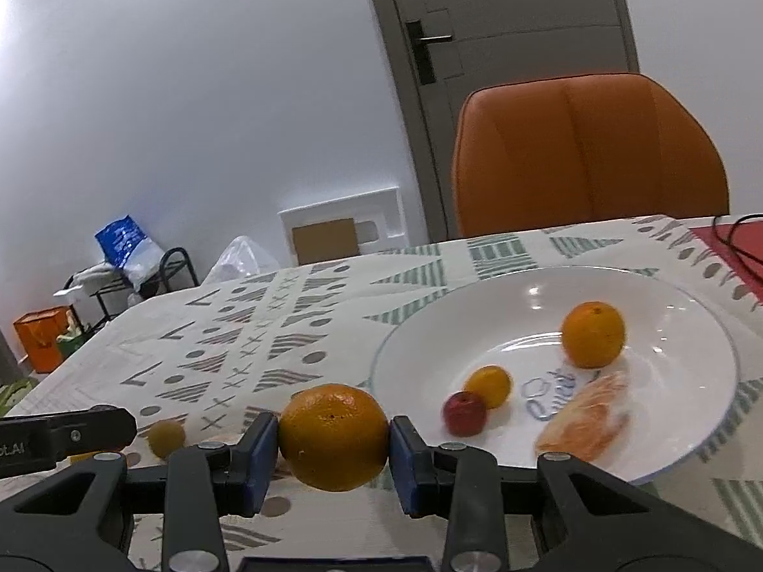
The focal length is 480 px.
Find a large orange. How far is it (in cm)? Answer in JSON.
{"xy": [334, 438], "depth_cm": 12.1}
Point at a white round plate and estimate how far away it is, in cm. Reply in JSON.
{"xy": [708, 419], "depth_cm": 16.4}
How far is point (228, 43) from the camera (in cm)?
157.3
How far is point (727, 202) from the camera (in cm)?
56.9
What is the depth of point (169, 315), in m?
0.561
